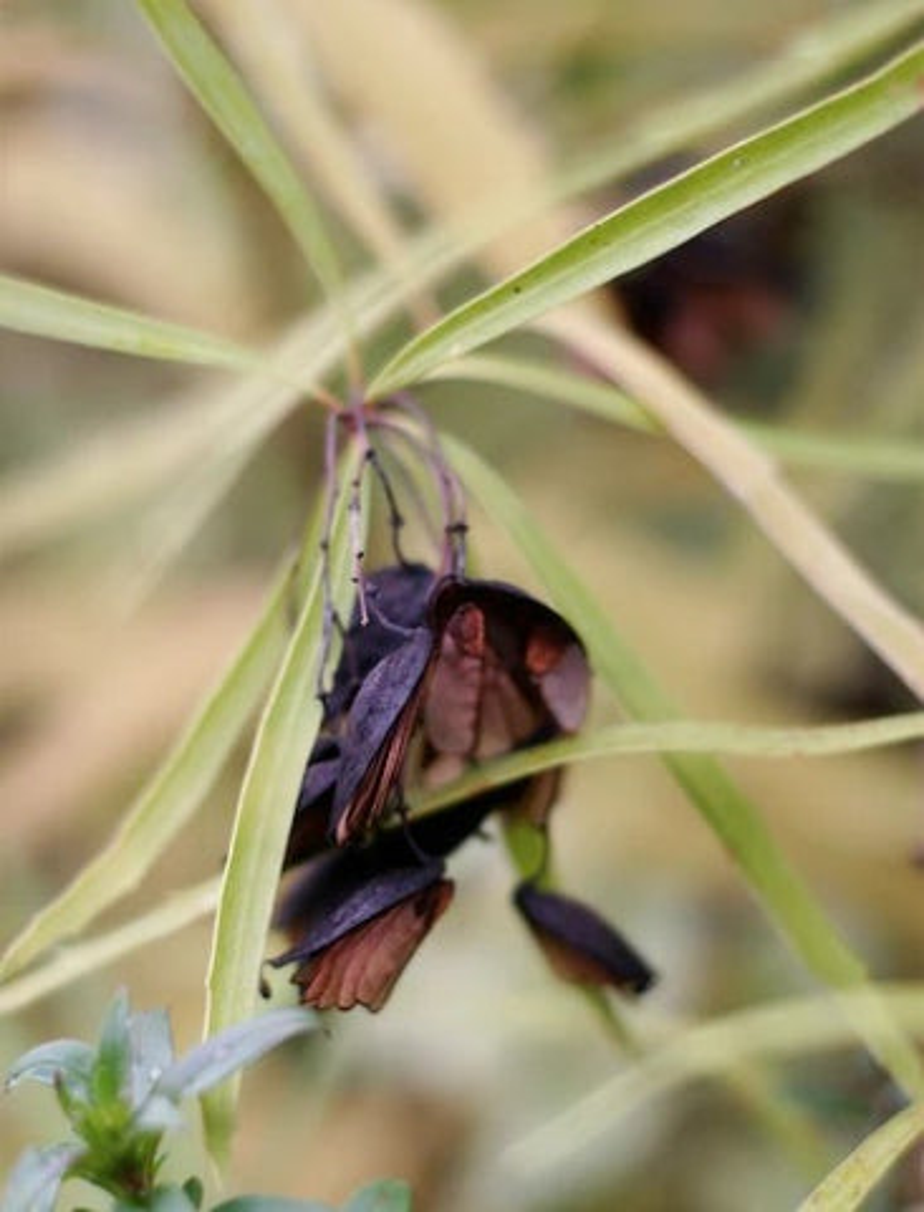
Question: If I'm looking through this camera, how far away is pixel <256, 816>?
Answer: Approximately 31.0 centimeters

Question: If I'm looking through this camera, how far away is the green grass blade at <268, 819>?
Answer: Approximately 31.0 centimeters

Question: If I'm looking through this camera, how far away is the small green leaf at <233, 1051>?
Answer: Approximately 28.8 centimeters

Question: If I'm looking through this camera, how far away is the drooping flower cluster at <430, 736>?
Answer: Approximately 33.6 centimeters

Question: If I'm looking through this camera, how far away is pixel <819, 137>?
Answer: Approximately 31.7 centimeters

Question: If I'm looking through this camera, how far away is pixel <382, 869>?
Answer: Approximately 32.3 centimeters

